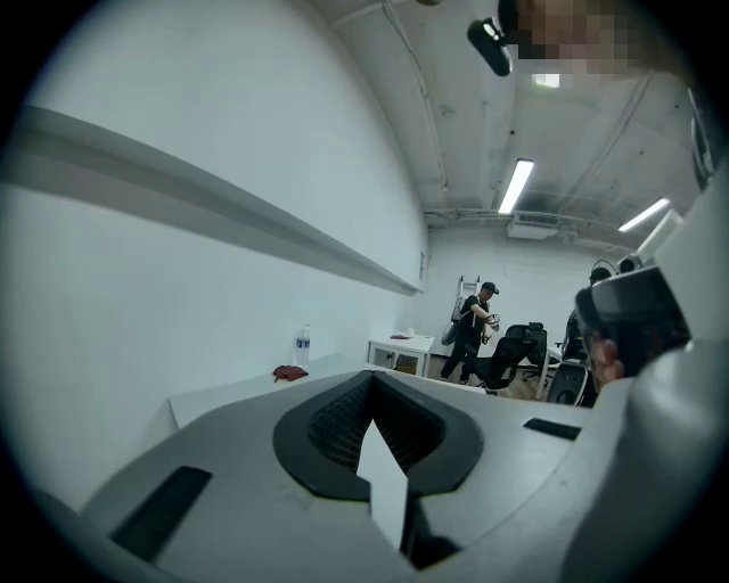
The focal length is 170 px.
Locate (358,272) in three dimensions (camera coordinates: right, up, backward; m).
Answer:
(-0.053, 0.127, -1.278)

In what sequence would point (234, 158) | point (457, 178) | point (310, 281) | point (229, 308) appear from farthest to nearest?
1. point (457, 178)
2. point (310, 281)
3. point (229, 308)
4. point (234, 158)

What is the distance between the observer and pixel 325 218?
714 millimetres

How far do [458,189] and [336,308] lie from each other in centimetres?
257.5

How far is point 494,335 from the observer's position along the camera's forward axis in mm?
2775

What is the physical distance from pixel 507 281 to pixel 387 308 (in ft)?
8.850

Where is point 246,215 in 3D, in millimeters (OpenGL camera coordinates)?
(-436, 272, -532)

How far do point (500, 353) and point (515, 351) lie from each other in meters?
0.134

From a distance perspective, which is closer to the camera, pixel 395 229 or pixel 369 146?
pixel 369 146

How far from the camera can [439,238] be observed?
11.266 feet

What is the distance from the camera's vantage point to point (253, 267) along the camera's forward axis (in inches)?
23.15

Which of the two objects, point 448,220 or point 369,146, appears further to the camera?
point 448,220

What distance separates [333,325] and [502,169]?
8.929 feet

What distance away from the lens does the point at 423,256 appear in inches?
117.06

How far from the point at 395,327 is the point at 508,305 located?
7.976ft

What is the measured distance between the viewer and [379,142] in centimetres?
111.5

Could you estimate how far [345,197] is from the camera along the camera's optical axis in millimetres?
827

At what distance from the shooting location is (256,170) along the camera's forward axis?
40.9cm

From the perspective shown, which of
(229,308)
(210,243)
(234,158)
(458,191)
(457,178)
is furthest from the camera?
(458,191)

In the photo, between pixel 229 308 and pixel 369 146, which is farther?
pixel 369 146

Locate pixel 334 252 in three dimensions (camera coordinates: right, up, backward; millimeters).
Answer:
(-186, 225, -1008)

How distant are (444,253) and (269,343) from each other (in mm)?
3538

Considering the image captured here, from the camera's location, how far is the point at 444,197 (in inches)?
90.93
